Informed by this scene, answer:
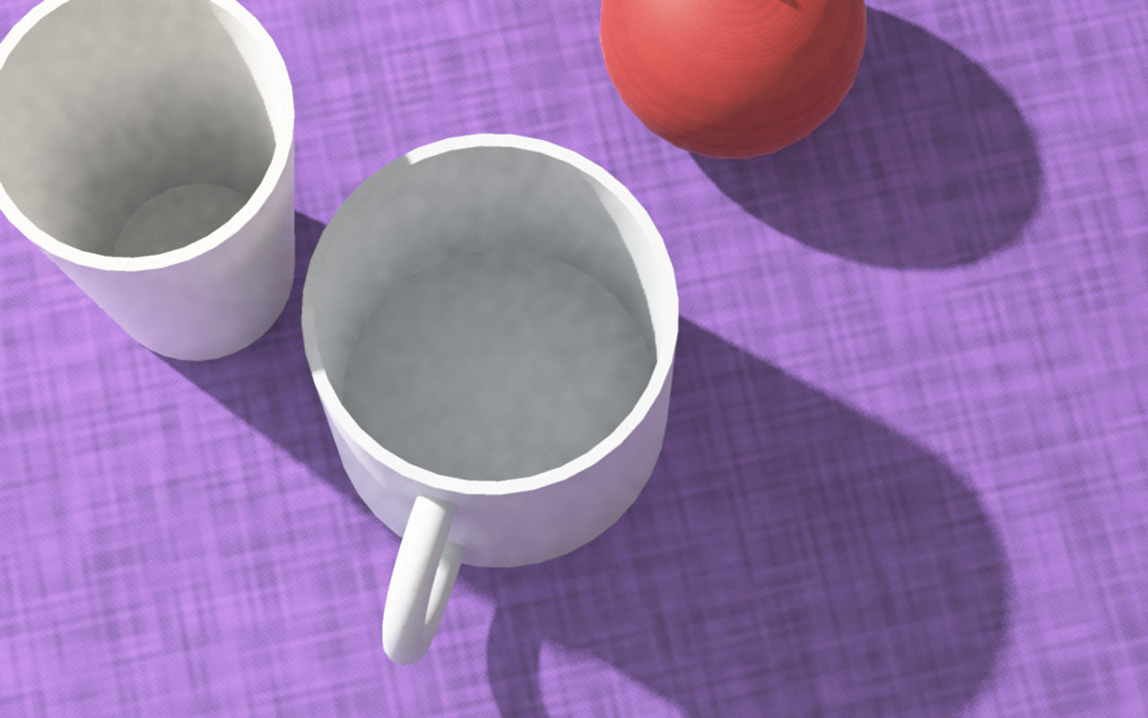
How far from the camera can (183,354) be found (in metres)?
0.73

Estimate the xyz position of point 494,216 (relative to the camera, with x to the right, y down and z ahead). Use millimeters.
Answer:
(-21, -37, 722)

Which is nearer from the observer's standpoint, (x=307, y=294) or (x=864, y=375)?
(x=307, y=294)

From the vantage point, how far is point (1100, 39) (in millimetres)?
770

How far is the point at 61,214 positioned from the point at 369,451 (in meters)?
0.11

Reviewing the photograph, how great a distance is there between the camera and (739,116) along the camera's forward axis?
0.71 m

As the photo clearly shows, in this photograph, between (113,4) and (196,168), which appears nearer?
(113,4)

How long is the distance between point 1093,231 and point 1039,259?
0.057ft

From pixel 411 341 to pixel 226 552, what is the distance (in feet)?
0.25

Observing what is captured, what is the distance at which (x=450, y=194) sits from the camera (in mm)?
701

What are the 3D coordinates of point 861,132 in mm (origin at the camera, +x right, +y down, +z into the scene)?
(80, -63, 762)

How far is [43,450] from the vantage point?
738 mm

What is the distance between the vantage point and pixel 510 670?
72.1 cm

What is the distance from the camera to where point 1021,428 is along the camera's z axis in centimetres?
73.9

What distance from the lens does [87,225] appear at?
0.72 metres

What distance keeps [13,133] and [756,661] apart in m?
0.23

